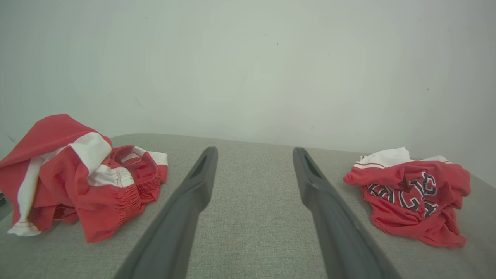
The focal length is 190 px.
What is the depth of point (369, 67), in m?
0.590
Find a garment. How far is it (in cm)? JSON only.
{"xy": [414, 190], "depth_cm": 26.3}
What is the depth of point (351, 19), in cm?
52.7
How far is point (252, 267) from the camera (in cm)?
20.8
